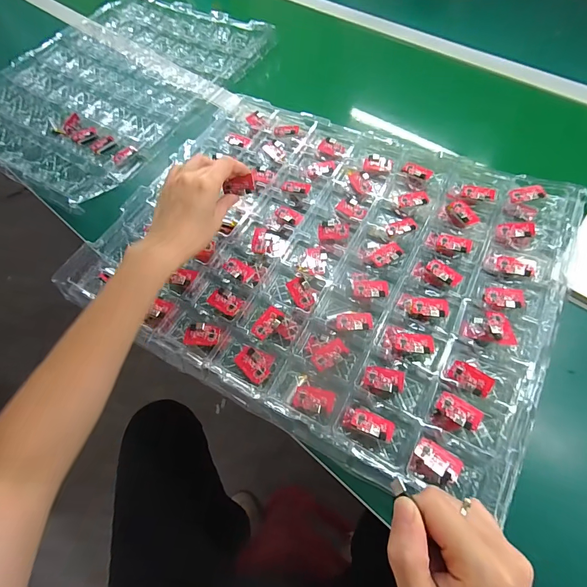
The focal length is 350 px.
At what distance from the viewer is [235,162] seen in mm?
352

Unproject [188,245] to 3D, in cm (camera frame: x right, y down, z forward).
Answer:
(-9.7, -4.5, 32.7)

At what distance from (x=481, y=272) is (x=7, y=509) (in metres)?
0.452

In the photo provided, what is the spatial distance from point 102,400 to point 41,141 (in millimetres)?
467

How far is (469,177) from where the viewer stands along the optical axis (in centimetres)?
44.3

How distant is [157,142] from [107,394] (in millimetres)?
394

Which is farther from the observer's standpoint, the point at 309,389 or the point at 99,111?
the point at 99,111

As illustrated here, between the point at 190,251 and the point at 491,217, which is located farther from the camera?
the point at 491,217

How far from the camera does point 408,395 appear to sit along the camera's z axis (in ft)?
1.079

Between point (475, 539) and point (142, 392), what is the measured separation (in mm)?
1178

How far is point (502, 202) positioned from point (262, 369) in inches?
13.08

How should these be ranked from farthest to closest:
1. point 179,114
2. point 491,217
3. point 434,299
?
point 179,114 → point 491,217 → point 434,299

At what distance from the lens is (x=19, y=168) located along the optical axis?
0.518 m

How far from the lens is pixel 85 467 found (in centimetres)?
109.3

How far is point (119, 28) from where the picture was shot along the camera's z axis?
0.691 meters

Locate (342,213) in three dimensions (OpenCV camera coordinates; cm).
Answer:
(6.0, -9.7, 42.8)

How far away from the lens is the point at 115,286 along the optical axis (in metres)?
0.309

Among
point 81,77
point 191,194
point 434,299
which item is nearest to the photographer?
point 191,194

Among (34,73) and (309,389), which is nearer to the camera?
(309,389)

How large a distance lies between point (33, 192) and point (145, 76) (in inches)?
11.49

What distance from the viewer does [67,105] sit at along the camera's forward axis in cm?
58.7

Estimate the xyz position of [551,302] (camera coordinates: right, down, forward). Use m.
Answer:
(0.245, 0.009, 0.332)

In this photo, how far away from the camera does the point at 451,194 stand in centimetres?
43.4
